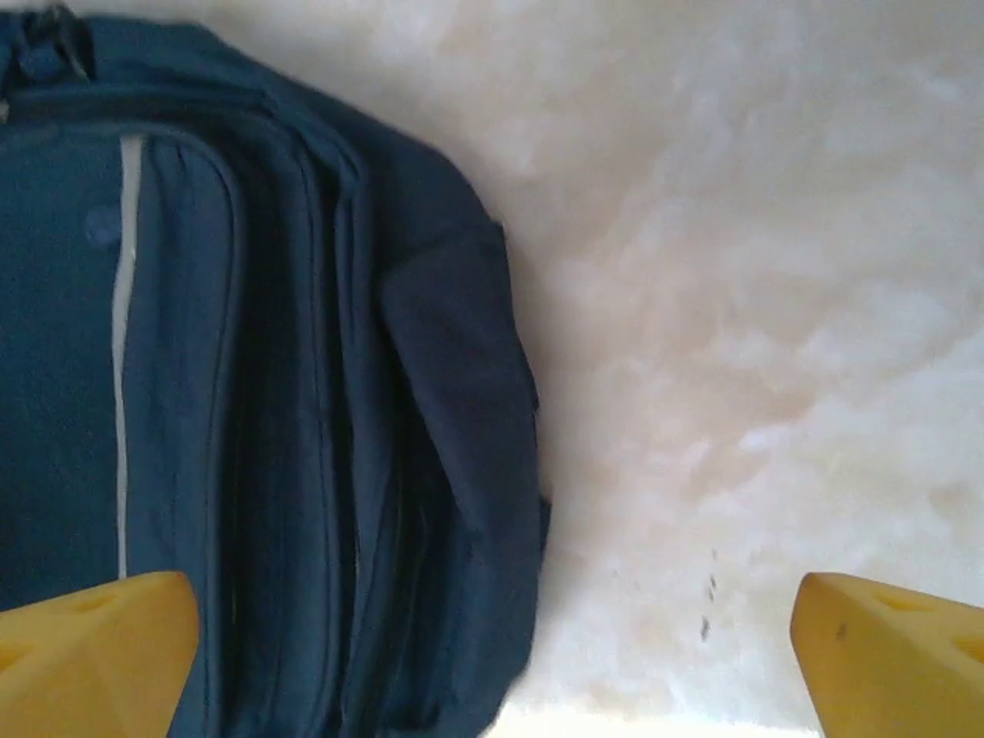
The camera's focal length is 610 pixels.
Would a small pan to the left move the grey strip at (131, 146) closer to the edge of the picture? No.
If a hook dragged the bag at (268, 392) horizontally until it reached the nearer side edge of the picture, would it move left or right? Left.
